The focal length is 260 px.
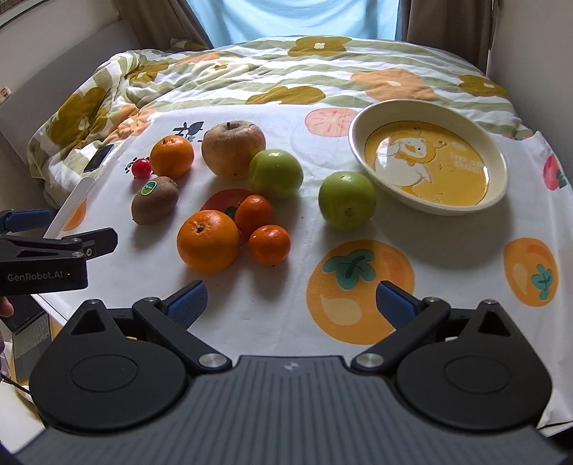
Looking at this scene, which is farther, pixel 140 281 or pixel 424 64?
pixel 424 64

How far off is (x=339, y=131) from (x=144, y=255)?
0.286 meters

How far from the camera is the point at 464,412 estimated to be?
33mm

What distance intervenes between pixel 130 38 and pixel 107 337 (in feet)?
6.221

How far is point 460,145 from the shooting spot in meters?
0.293

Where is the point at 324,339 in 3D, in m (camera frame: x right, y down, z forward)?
(0.027, 0.093, 0.191)

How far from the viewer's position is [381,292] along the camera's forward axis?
123mm

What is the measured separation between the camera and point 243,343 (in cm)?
19.6

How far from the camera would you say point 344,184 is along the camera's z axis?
0.222 m

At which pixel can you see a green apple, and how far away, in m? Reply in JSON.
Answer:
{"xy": [346, 204], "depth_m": 0.219}

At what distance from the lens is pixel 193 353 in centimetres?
5.9

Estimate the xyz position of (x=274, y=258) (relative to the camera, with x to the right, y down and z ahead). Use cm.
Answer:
(-1.3, 3.2, 22.0)

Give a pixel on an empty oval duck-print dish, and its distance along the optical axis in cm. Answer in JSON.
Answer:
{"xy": [428, 156], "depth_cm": 28.7}

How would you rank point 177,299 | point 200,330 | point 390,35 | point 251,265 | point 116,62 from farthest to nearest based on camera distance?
point 390,35
point 116,62
point 251,265
point 200,330
point 177,299

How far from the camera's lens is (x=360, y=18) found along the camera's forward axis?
3.828 feet

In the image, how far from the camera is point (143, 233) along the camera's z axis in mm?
277

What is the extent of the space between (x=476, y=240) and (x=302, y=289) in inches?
7.09

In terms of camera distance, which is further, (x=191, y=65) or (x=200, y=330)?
(x=191, y=65)

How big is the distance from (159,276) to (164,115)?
0.344m
